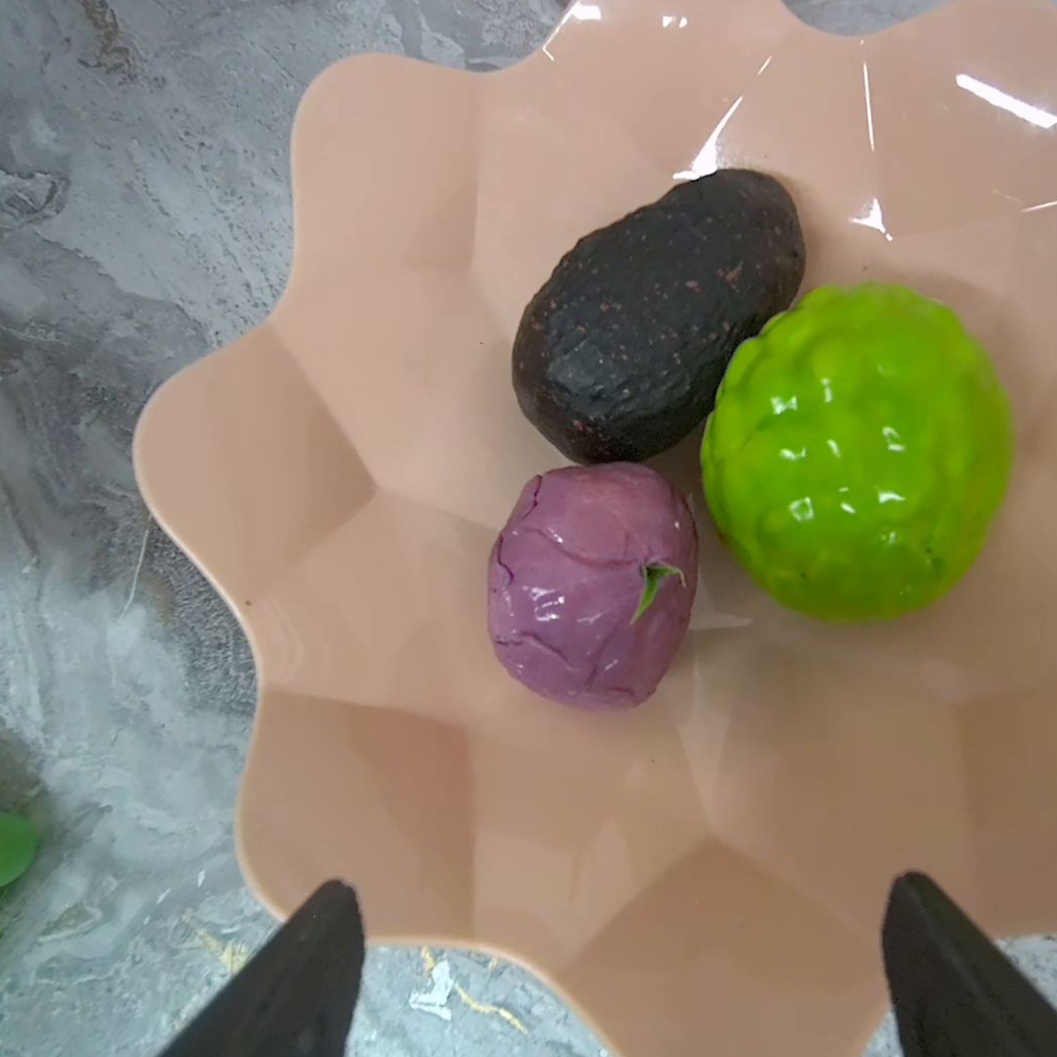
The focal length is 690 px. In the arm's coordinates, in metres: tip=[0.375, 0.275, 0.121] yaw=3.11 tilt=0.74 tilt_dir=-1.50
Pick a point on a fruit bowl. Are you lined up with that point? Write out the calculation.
Fruit bowl: pixel (667, 850)
Spot straight below the gripper: (636, 836)
Gap right in the picture ≈ 0.007 m
Gap up in the picture ≈ -0.003 m
Picture right, in the arm's axes = (cos(yaw), sin(yaw)) = (cos(3.11), sin(3.11)) = (-1.000, 0.032)
Picture up, in the arm's axes = (-sin(yaw), cos(yaw)) = (-0.032, -1.000)
Move = gap right × picture right + gap up × picture up = 0.007 × (-1.000, 0.032) + (-0.003) × (-0.032, -1.000) = (-0.007, 0.003) m
Target = tip + move = (0.375, 0.275) + (-0.007, 0.003) = (0.368, 0.278) m
Distance to move = √((-0.007)² + 0.003²) = 0.008 m
Lined up (within 0.02 m)? 0.008 < 0.02, so yes
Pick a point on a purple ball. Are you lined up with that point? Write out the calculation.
Purple ball: pixel (593, 569)
Spot straight below the gripper: (636, 836)
Gap right in the picture ≈ -0.008 m
Gap up in the picture ≈ 0.055 m
Picture right, in the arm's axes = (cos(yaw), sin(yaw)) = (cos(3.11), sin(3.11)) = (-1.000, 0.032)
Picture up, in the arm's axes = (-sin(yaw), cos(yaw)) = (-0.032, -1.000)
Move = gap right × picture right + gap up × picture up = -0.008 × (-1.000, 0.032) + 0.055 × (-0.032, -1.000) = (0.006, -0.055) m
Target = tip + move = (0.375, 0.275) + (0.006, -0.055) = (0.381, 0.220) m
Distance to move = √(0.006² + (-0.055)²) = 0.055 m
Lined up (within 0.02 m)? 0.055 ≥ 0.02, so no
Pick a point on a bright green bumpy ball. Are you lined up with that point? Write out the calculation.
Bright green bumpy ball: pixel (858, 433)
Spot straight below the gripper: (636, 836)
Gap right in the picture ≈ 0.048 m
Gap up in the picture ≈ 0.077 m
Picture right, in the arm's axes = (cos(yaw), sin(yaw)) = (cos(3.11), sin(3.11)) = (-1.000, 0.032)
Picture up, in the arm's axes = (-sin(yaw), cos(yaw)) = (-0.032, -1.000)
Move = gap right × picture right + gap up × picture up = 0.048 × (-1.000, 0.032) + 0.077 × (-0.032, -1.000) = (-0.050, -0.075) m
Target = tip + move = (0.375, 0.275) + (-0.050, -0.075) = (0.325, 0.200) m
Distance to move = √((-0.050)² + (-0.075)²) = 0.090 m
Lined up (within 0.02 m)? 0.090 ≥ 0.02, so no
